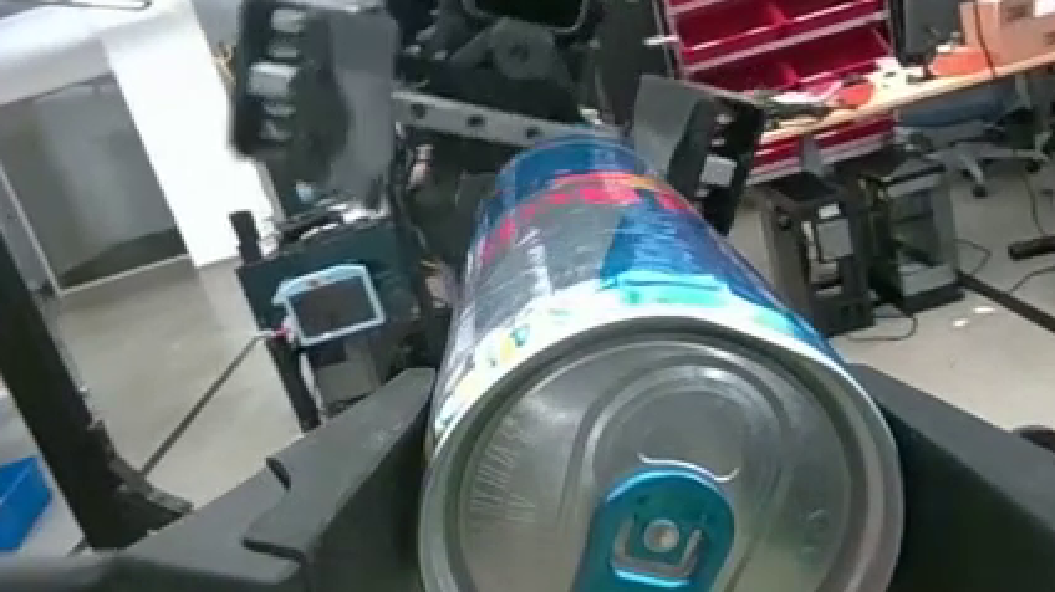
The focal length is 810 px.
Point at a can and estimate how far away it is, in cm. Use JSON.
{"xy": [663, 523], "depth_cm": 8.7}
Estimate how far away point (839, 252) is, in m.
2.921
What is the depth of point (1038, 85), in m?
3.587
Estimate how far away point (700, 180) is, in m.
0.271
